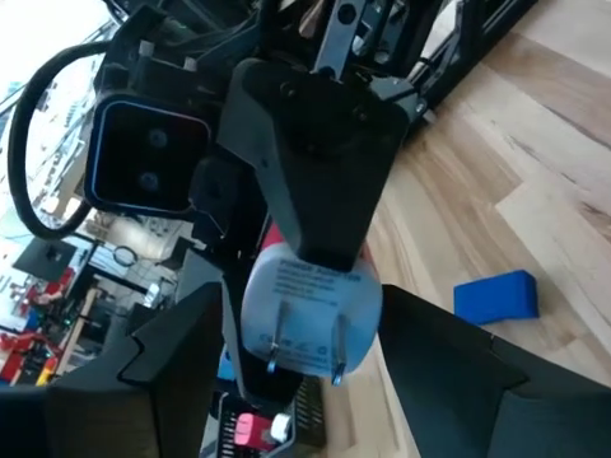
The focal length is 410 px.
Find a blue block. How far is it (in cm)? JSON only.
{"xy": [494, 299], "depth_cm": 31.9}
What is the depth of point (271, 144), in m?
0.12
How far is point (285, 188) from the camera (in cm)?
9.8
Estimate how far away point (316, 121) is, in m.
0.13
